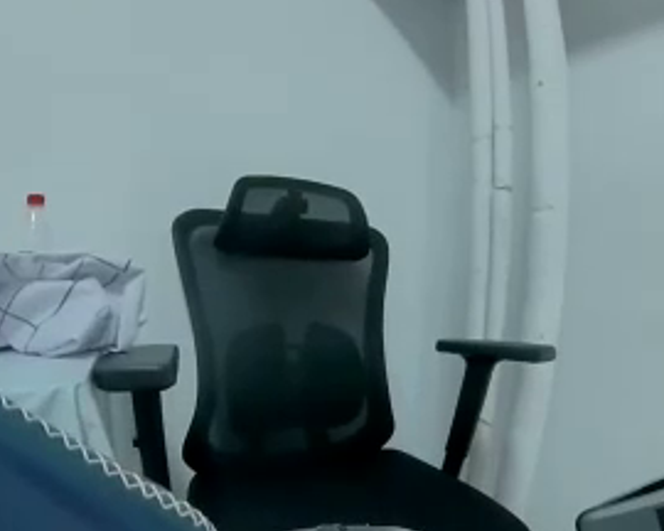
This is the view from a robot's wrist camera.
### Estimate the camera's range to pixel [15, 515]. I need it in millimetres. Format: JSON
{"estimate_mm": 95}

### How far off is pixel [485, 188] from whoever took this picture, in millimetres? Format: JSON
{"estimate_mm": 891}

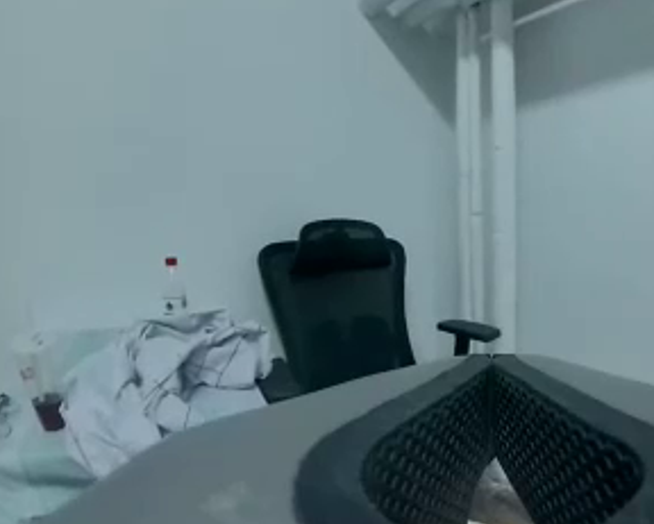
### Estimate the camera's range to pixel [282, 75]. I need it in millimetres. Format: JSON
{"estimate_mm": 1156}

### How far off is pixel [539, 148] from whoever took this picture, in millimetres? Format: JSON
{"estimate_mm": 1049}

